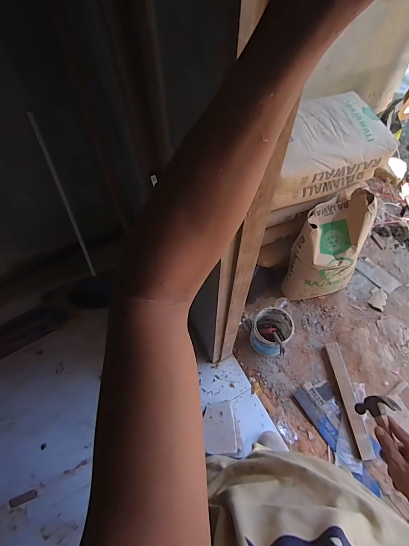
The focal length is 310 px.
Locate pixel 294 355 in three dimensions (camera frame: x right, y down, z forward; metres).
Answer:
(0.437, 0.399, 1.508)

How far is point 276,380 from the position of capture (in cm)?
147.0

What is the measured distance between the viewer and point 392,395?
1.42 m

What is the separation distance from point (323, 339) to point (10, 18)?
1783 mm

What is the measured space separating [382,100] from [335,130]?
1100mm

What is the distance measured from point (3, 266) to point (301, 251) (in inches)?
54.01

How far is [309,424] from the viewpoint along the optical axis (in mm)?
1381

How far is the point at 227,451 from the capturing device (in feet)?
3.86

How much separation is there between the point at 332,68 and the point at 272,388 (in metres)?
1.65

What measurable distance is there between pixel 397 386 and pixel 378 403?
3.372 feet

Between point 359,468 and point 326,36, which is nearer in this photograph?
point 326,36

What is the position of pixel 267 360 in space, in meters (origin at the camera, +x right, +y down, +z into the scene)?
(0.309, 0.426, 1.514)

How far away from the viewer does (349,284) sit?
5.638 ft

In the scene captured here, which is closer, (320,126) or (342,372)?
(320,126)

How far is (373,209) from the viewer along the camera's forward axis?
1.35 m

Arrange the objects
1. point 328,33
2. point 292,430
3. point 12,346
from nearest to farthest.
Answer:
point 328,33 → point 292,430 → point 12,346

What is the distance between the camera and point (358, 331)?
1.55 m

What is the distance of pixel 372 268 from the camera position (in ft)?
5.78

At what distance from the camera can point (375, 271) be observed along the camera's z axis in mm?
1753

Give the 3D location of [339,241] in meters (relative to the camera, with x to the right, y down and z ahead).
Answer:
(0.614, -0.144, 1.409)

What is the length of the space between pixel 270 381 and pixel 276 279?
0.54 metres

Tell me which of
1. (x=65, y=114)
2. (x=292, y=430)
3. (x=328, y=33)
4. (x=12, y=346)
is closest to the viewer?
(x=328, y=33)

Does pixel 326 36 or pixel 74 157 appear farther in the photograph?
pixel 74 157
